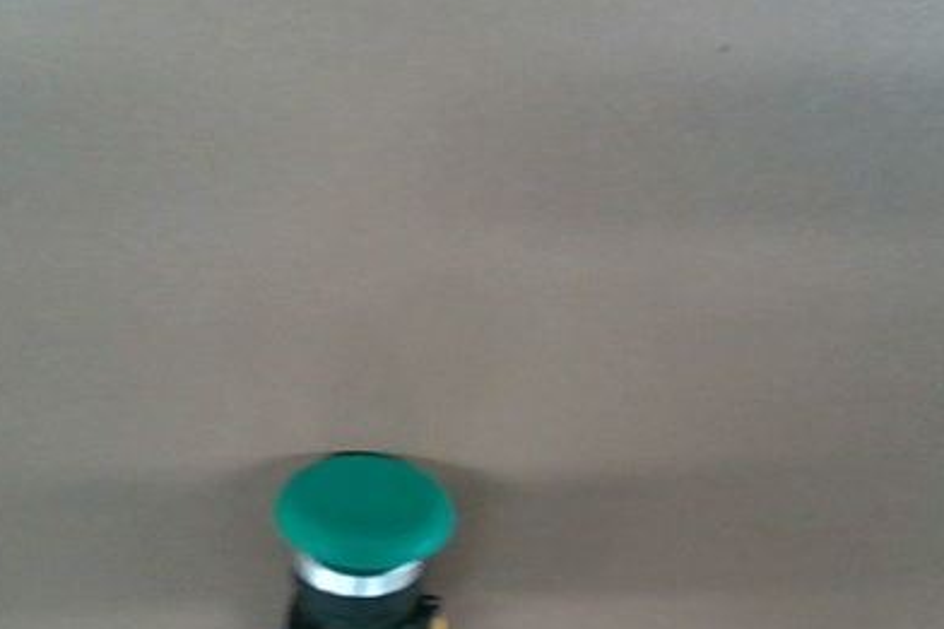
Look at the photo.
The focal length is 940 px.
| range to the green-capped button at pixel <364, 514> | 20.2 cm |
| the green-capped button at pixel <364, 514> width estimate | 3.9 cm |
